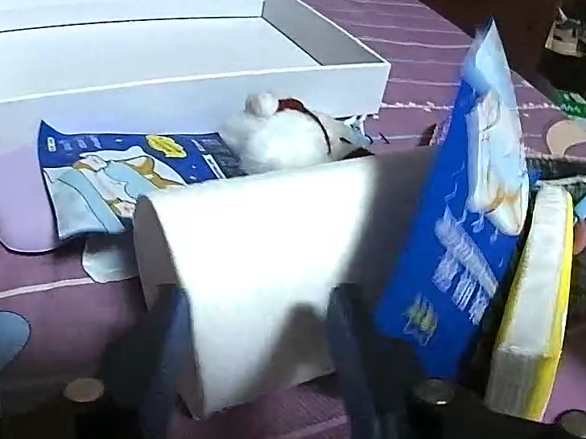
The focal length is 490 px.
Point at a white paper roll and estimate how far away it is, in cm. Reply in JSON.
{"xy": [261, 248], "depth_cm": 15.4}
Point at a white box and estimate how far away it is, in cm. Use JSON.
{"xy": [91, 56], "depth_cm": 37.1}
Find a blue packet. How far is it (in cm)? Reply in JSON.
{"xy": [457, 260], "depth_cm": 14.4}
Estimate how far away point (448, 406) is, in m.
0.071
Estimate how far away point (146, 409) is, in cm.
7.5
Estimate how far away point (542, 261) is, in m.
0.145
